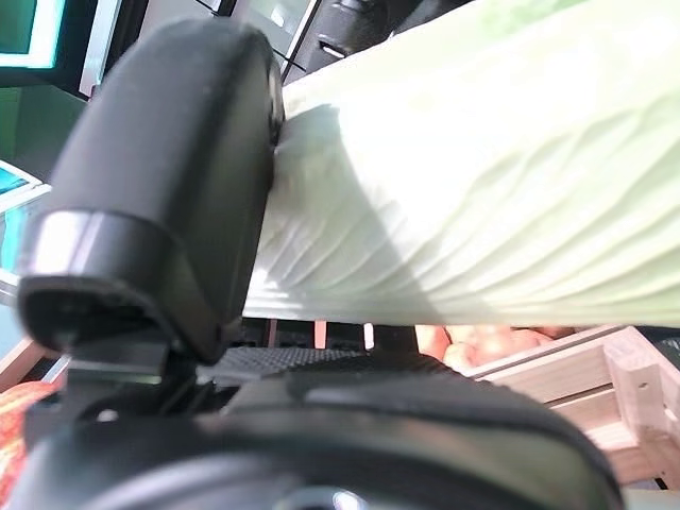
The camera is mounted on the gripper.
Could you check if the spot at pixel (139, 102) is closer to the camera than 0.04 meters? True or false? False
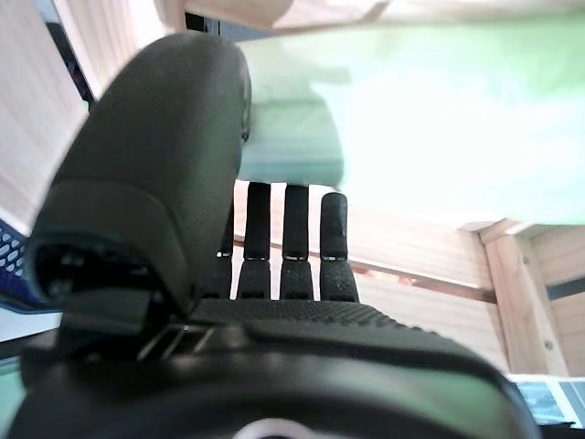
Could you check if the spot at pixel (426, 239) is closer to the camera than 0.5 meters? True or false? True
